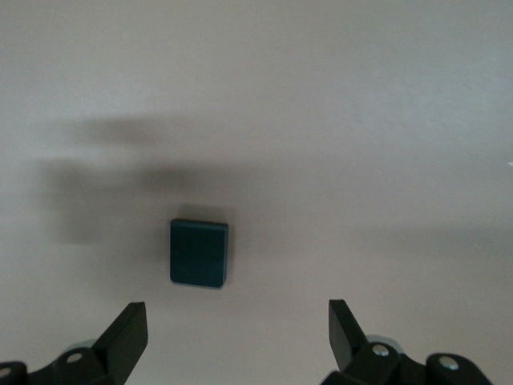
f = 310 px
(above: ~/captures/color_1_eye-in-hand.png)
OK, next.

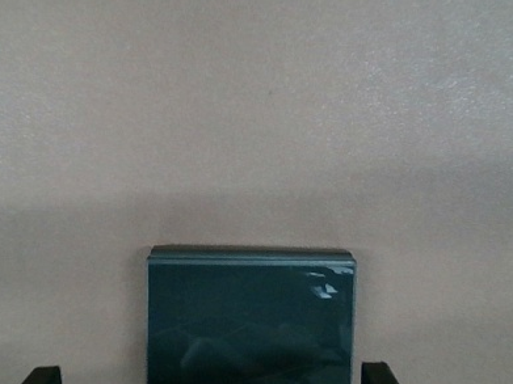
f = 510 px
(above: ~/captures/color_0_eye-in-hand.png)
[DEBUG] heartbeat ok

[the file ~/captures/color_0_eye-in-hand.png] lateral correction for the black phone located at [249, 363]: right
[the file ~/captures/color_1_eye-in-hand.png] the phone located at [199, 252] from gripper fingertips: 8.6 in
